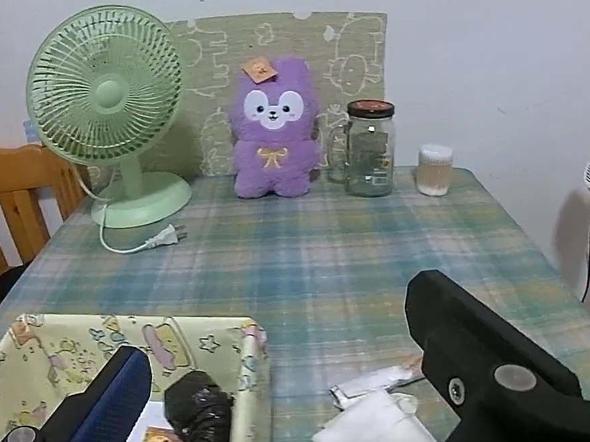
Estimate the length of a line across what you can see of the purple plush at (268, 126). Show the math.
True span: about 12.6 cm
Opposite edges: (232, 128), (312, 125)
Apparent span = sqrt((312 - 232)^2 + (128 - 125)^2) = 80 px
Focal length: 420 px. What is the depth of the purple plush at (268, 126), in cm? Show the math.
Distance = focal length * true span / apparent span = 420 * 12.6 / 80 = 66.2 cm
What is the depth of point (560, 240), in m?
0.871
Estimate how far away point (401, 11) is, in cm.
61.5
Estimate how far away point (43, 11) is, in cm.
54.5
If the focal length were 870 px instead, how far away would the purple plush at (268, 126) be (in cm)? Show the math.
Distance = focal length * true span / apparent span = 870 * 12.6 / 80 = 137.0 cm
